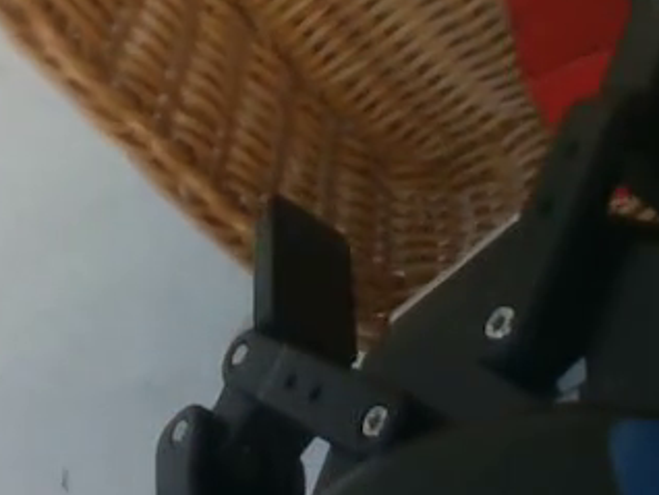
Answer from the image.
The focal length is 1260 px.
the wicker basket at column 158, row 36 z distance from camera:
34.0 cm
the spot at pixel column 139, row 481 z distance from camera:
55.0 cm
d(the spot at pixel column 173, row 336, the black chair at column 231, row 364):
Not in view
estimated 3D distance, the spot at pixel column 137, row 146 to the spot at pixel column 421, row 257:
10.7 cm
